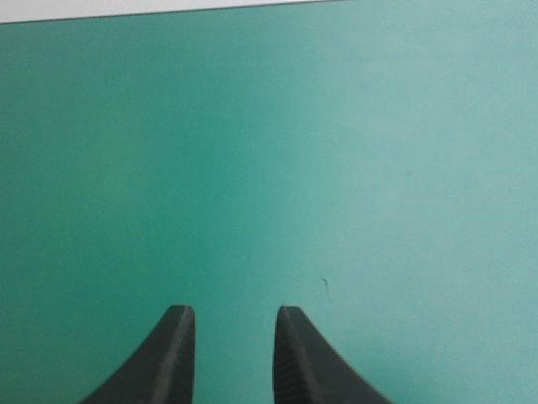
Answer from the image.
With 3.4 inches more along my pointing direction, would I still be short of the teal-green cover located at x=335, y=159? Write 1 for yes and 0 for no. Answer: 1
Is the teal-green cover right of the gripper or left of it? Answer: right
